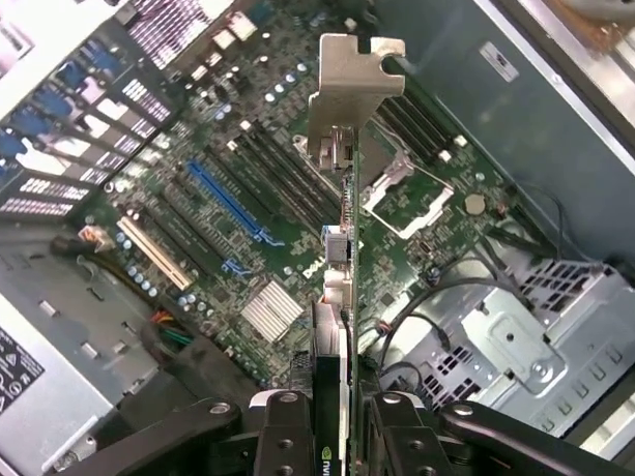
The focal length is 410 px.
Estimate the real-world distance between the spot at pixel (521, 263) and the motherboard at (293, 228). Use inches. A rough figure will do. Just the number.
9

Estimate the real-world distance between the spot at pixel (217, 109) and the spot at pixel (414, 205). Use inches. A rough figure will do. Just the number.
8

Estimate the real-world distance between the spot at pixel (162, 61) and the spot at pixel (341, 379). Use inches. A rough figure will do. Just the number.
12

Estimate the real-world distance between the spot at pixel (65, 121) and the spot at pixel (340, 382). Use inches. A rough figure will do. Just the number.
10

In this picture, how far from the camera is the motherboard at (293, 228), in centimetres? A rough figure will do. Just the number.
39

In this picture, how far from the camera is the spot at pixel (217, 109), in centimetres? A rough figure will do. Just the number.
38

